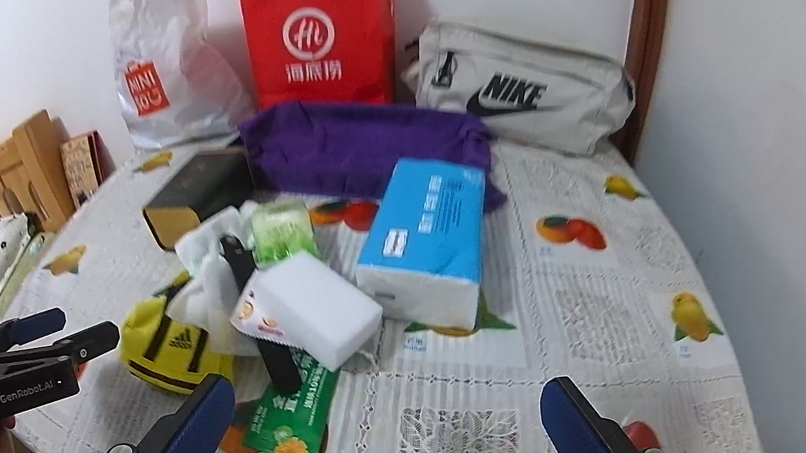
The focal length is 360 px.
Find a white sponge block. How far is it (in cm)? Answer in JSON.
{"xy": [319, 310], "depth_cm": 23.2}
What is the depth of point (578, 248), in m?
0.336
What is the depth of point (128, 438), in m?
0.203
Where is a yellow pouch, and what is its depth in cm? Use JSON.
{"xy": [166, 352], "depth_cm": 23.9}
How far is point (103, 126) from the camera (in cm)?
67.1
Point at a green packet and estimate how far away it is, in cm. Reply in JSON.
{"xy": [286, 427], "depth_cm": 21.7}
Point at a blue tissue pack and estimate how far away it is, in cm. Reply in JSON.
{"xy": [420, 254], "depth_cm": 25.2}
